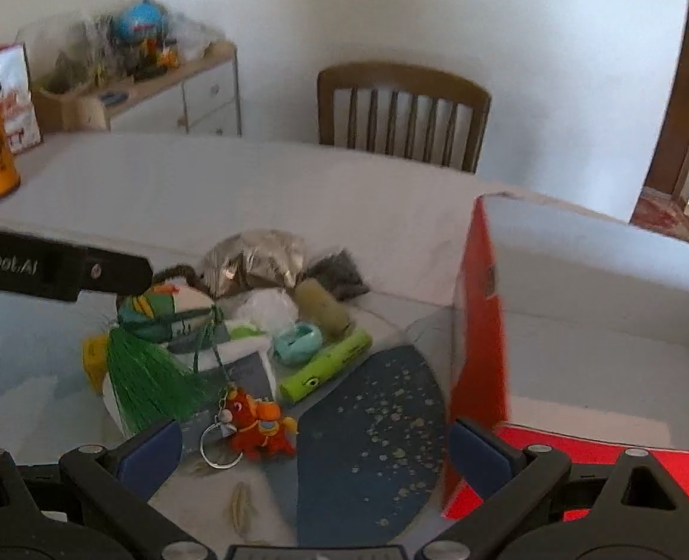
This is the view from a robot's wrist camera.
- Give the depth of the spot at pixel (574, 533) relative to the camera.
a: 1.5 centimeters b: 2.3 centimeters c: 3.5 centimeters d: 5.4 centimeters
- d
- Find the real distance, not the image one, between the spot at pixel (646, 208) and the spot at pixel (562, 307).
a: 121.9 centimeters b: 261.3 centimeters
- b
- What is the distance between the camera and the spot at pixel (302, 508)?
a: 222.2 centimeters b: 50.6 centimeters c: 24.2 centimeters d: 106.1 centimeters
- c
- Measure the spot at pixel (512, 176) to the spot at pixel (429, 464), straight line.
a: 117.8 centimeters b: 66.5 centimeters c: 208.8 centimeters d: 37.5 centimeters
- a
- How much farther than the spot at pixel (488, 463) is the spot at pixel (429, 464) from the camera?
a: 16.8 centimeters b: 33.0 centimeters c: 8.6 centimeters
- a
- Compute the depth of the spot at pixel (562, 307) in camera coordinates.
a: 201.2 centimeters b: 114.6 centimeters c: 37.2 centimeters d: 65.3 centimeters
- c
- Which is the closer of the two, the spot at pixel (646, 208) or the spot at pixel (512, 176)?
a: the spot at pixel (646, 208) b: the spot at pixel (512, 176)
- b
